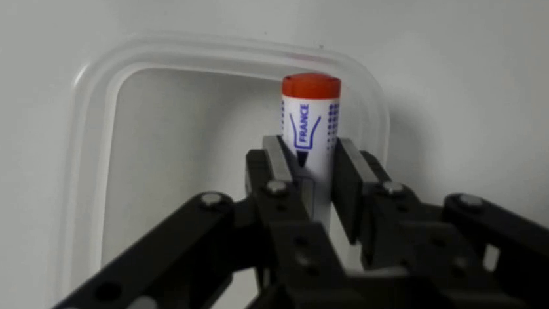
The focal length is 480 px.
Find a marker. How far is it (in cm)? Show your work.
Position in the image: (309, 88)
Endpoints: (287, 148), (333, 152)
Span in the image = sqrt((333 - 287)**2 + (152 - 148)**2) = 46 px
Real span ~ 1.5 cm
Distance from the camera = focal length * real span / span in the image = 480 * 1.5 / 46 = 15.7 cm
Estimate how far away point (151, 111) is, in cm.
20.4
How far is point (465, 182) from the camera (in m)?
0.245
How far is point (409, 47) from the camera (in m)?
0.226
